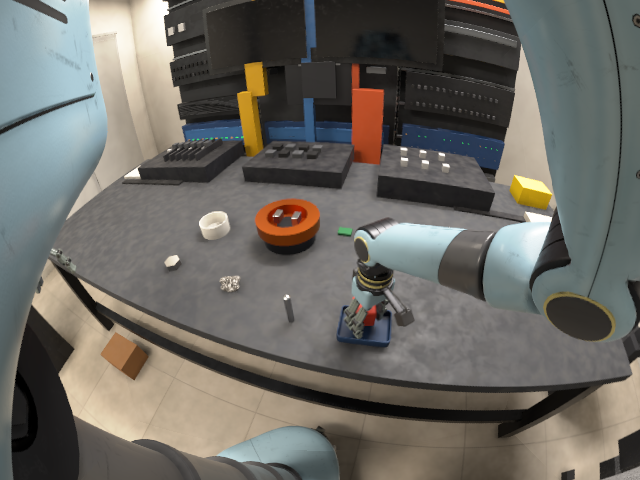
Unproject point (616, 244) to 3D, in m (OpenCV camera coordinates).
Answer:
(0.134, 0.002, 0.067)

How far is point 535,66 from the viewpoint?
0.065 m

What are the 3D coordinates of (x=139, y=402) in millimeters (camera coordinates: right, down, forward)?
(-972, 875, 1026)

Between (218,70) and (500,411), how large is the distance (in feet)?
7.344

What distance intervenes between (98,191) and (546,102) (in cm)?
281.9

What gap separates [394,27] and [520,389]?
1.436 meters

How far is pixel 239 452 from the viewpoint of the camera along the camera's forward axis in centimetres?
71.7

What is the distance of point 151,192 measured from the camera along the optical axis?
1.214 metres

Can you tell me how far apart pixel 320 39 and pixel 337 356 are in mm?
1344

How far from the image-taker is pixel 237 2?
3.263 ft

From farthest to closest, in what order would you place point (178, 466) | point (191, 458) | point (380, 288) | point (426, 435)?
1. point (426, 435)
2. point (380, 288)
3. point (191, 458)
4. point (178, 466)

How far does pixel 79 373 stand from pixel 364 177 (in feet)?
6.887

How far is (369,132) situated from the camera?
51.78 inches

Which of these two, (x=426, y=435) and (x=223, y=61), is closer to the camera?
(x=426, y=435)

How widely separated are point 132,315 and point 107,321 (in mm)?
195

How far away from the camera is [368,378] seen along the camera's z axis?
0.514 m

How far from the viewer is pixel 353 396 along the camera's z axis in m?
1.121

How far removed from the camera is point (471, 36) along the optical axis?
0.952 m

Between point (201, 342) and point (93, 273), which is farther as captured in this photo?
point (201, 342)

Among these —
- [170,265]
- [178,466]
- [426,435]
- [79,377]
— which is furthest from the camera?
[79,377]

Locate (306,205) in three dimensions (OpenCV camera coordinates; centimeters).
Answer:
(-4.3, -11.0, 85.3)

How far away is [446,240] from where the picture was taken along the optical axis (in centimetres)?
26.3
